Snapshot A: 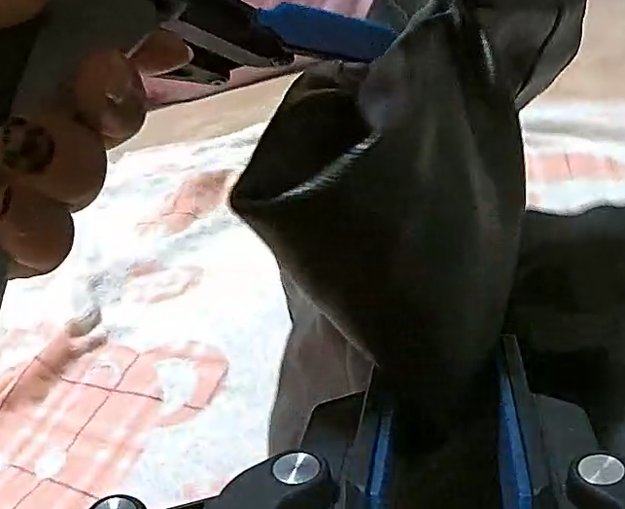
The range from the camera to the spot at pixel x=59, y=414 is 370 millimetres.
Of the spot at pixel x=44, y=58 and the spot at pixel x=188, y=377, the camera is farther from the spot at pixel x=188, y=377.
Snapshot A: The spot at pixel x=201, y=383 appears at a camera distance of 369 millimetres.
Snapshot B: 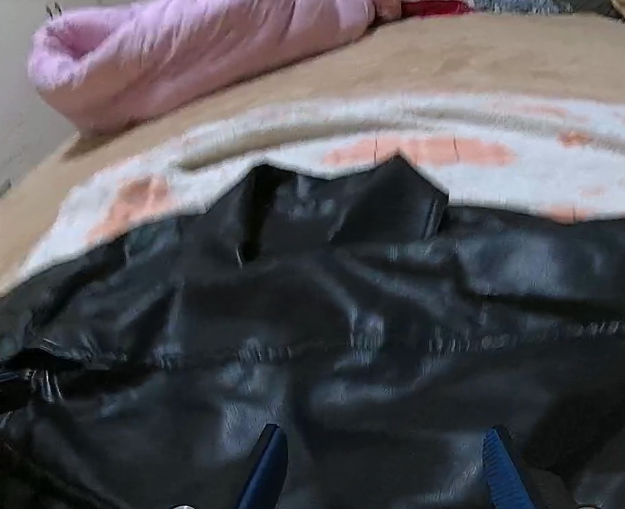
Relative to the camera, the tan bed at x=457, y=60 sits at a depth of 677 millimetres.
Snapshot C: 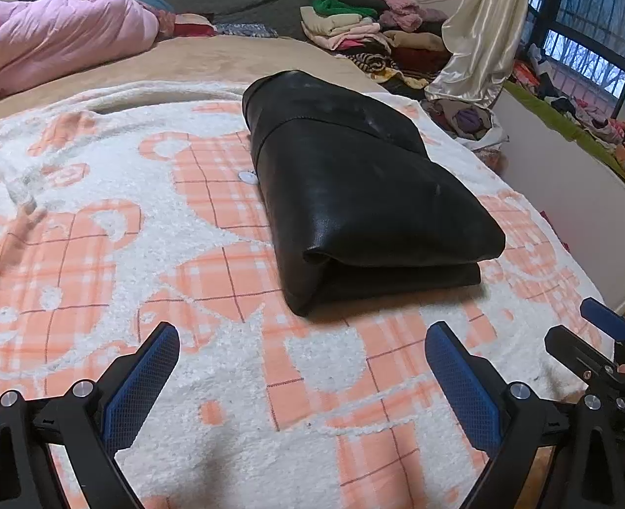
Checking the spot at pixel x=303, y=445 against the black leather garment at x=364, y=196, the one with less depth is the spot at pixel x=303, y=445.
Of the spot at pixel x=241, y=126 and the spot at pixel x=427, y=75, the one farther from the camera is the spot at pixel x=427, y=75.
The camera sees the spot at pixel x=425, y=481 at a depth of 155 millimetres.
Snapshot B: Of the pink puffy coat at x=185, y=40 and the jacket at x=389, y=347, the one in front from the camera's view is the jacket.
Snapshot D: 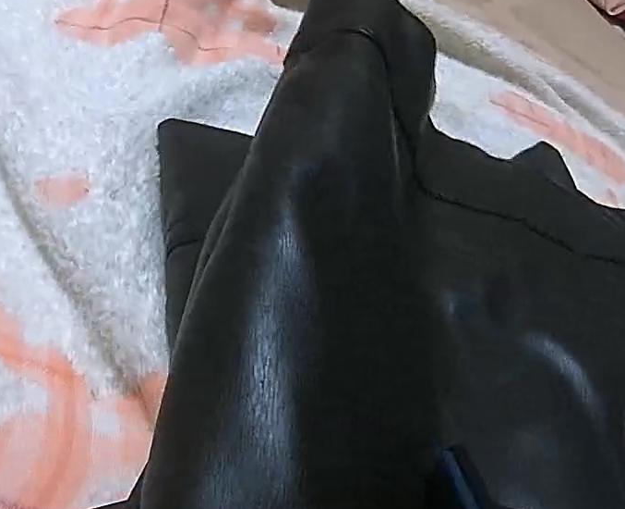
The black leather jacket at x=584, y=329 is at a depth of 195 millimetres.
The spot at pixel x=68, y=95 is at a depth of 217 millimetres.
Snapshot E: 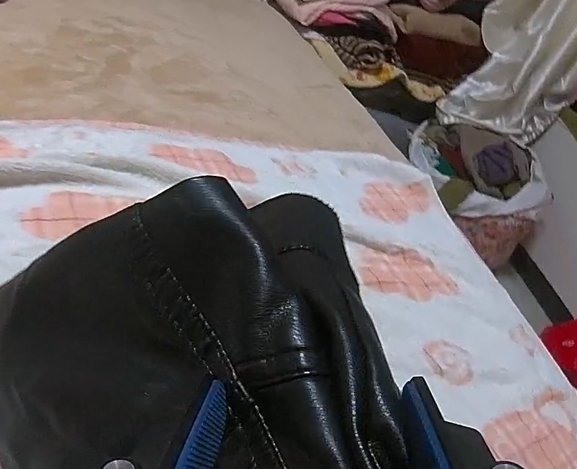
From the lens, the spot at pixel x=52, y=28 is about 710 millimetres away.
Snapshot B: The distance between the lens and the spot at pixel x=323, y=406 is 158 millimetres.
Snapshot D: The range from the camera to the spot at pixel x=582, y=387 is 175 millimetres.
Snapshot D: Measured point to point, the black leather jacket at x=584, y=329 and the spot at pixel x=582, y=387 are 28 millimetres apart.
